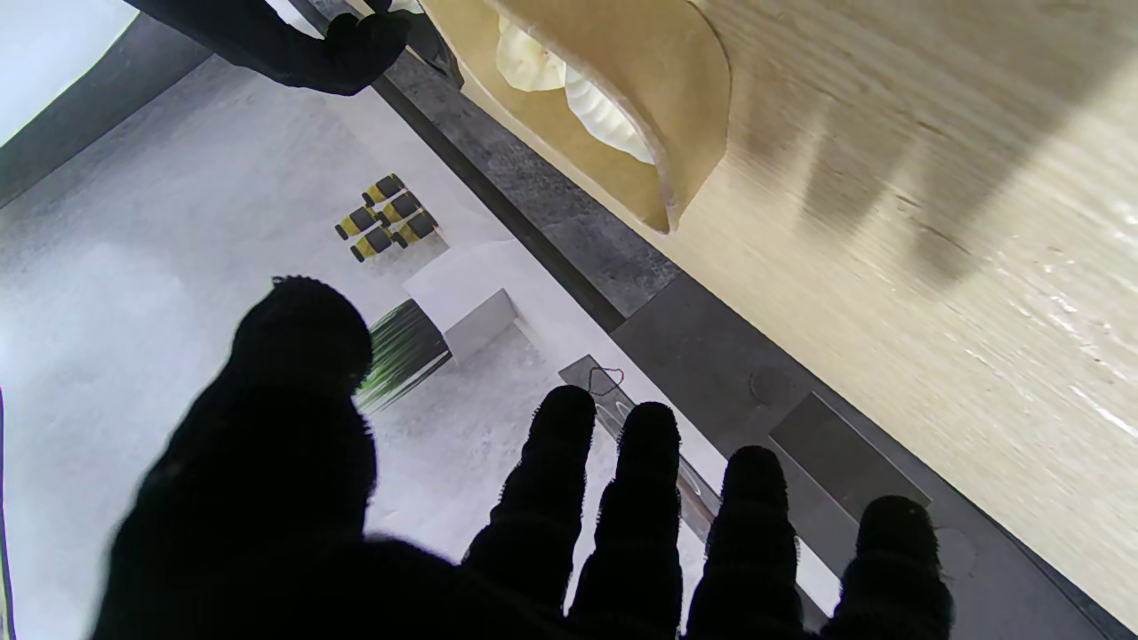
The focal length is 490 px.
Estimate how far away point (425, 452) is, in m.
0.474
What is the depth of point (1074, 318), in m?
0.149
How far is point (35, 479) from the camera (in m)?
0.569
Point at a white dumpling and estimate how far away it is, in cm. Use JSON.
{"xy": [531, 68], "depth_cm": 25.2}
